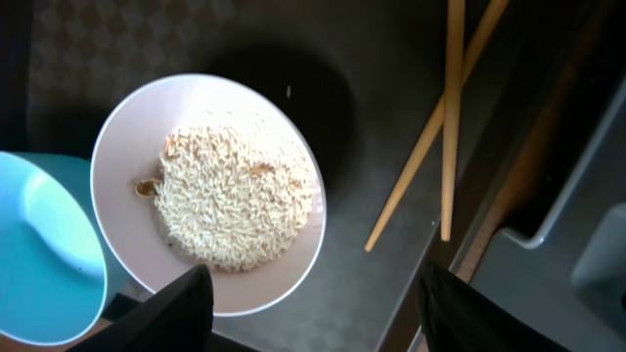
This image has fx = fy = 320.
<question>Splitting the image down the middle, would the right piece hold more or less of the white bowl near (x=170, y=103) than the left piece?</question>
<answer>less</answer>
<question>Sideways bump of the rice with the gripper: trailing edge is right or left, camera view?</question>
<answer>right</answer>
